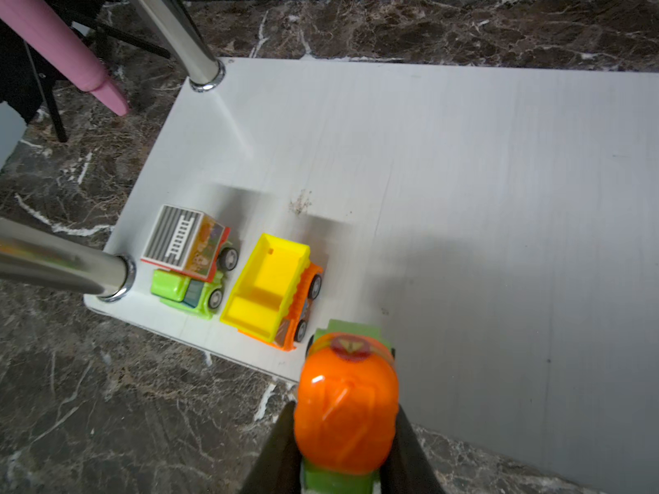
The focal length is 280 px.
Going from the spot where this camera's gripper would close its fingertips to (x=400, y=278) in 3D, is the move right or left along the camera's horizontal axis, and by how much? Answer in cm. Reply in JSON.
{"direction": "right", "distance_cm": 3.4}

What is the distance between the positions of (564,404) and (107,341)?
326 mm

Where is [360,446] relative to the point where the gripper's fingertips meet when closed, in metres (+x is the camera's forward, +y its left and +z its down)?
(-0.028, -0.004, -0.008)

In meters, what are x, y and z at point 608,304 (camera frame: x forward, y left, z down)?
(0.121, -0.127, 0.024)

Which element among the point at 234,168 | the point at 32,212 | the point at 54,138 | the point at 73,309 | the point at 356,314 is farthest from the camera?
the point at 54,138

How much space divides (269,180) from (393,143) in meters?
0.082

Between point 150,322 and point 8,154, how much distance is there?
435mm

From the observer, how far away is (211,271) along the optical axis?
5.97 inches

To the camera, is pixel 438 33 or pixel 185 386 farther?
pixel 438 33

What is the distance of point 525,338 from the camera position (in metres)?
0.124

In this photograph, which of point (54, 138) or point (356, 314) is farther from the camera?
point (54, 138)

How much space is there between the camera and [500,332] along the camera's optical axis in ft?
0.417

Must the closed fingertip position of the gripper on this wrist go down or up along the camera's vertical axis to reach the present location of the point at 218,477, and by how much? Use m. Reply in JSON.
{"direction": "down", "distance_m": 0.099}

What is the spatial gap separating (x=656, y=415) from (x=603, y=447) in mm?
25

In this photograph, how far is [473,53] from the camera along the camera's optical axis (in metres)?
0.261

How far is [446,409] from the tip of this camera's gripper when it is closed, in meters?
0.059

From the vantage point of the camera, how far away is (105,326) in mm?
254

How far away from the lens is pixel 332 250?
159 mm

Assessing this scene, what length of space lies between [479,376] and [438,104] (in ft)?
0.484

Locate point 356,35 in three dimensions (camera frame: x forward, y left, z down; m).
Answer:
(0.301, -0.029, -0.211)

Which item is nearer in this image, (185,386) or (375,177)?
(375,177)

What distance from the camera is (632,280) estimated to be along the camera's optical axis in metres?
0.122

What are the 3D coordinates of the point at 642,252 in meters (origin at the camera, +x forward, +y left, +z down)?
(0.125, -0.146, 0.002)

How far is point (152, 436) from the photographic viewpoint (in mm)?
213

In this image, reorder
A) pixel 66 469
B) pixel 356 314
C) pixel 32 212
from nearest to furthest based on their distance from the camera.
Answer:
pixel 356 314
pixel 66 469
pixel 32 212

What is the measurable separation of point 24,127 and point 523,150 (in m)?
0.613

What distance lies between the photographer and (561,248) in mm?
133
